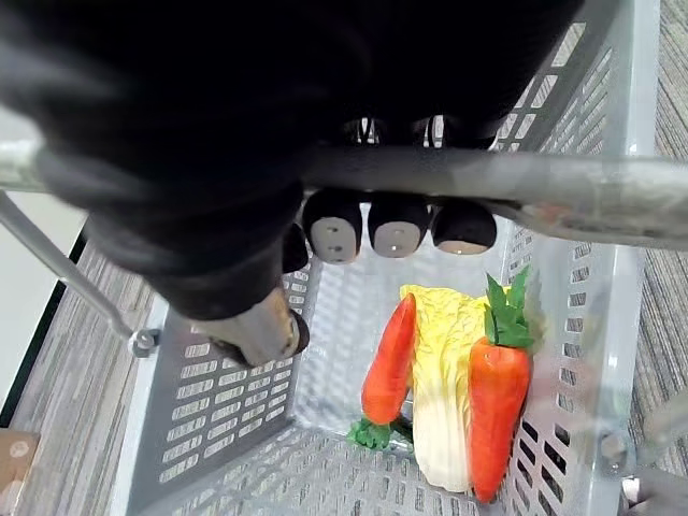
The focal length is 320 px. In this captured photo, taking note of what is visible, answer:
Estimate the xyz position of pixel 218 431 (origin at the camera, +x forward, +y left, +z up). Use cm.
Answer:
(24.7, 8.9, -12.3)

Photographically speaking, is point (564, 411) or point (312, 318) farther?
point (312, 318)

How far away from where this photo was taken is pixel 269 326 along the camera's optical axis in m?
0.084

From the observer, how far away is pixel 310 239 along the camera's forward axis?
9.9 cm

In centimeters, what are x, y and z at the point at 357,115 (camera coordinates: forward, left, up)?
(7.5, -0.5, 3.6)

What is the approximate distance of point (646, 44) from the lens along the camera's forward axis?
0.447 ft

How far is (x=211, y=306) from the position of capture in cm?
7.0

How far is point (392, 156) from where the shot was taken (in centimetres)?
8.0

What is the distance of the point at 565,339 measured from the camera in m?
0.166

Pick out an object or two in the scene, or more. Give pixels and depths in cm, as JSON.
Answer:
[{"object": "pale yellow cabbage", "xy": [441, 388], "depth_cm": 25.7}]

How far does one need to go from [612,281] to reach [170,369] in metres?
0.233

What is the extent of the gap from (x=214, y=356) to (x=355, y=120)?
21.0 centimetres

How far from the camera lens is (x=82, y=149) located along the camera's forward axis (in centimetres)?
4.5

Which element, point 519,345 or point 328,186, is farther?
point 519,345

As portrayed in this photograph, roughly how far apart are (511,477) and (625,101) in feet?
0.751

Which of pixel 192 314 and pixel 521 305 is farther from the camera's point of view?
pixel 521 305

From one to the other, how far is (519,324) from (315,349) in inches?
8.10

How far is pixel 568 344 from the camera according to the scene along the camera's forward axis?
0.533ft
